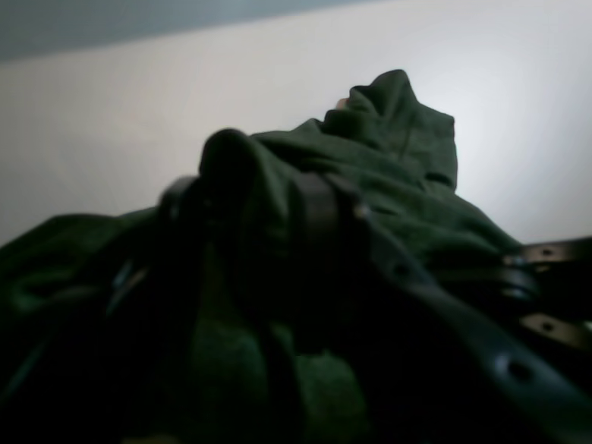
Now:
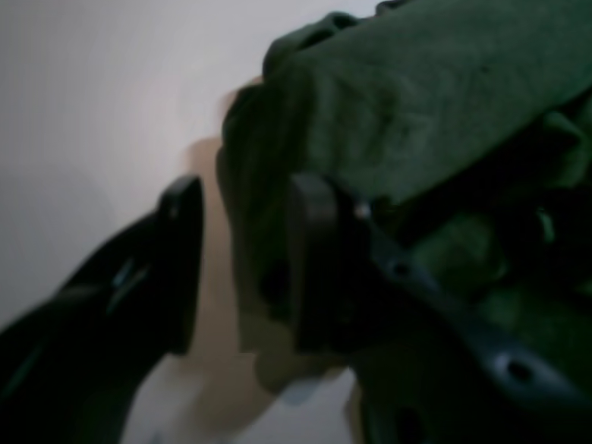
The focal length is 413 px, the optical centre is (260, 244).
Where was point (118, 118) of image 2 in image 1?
[152, 190]
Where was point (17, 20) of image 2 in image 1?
[63, 94]
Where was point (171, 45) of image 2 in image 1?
[201, 117]
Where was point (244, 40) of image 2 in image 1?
[269, 111]
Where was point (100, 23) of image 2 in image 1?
[138, 97]
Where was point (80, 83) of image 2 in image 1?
[119, 155]
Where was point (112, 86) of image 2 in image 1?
[147, 158]
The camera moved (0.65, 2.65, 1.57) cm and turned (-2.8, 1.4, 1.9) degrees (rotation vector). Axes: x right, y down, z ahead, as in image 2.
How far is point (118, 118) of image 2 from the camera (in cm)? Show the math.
Same point in image 1: (152, 190)
Lens distortion: small
With the camera's turn undone = (152, 190) rotated by (2.8, -1.4, -1.9) degrees = (138, 173)
Parallax in y = 173 - 118 = 55 px
Pixels from centre = 173 - 244 = -71 px
Depth = (focal length · move down - pixels from centre · move ahead) / parallax = (413 · 2.65 - (-71) · 1.57) / 55 = (1094.45 - (-111.47)) / 55 = 1205.92 / 55 = 21.9 cm
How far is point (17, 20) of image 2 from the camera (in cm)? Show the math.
Same point in image 1: (63, 94)
Lens distortion: small
With the camera's turn undone = (63, 94) rotated by (2.8, -1.4, -1.9) degrees = (41, 76)
Parallax in y = 76 - 20 = 56 px
Pixels from centre = 76 - 244 = -168 px
Depth = (focal length · move down - pixels from centre · move ahead) / parallax = (413 · 2.65 - (-168) · 1.57) / 56 = (1094.45 - (-263.76)) / 56 = 1358.21 / 56 = 24.3 cm
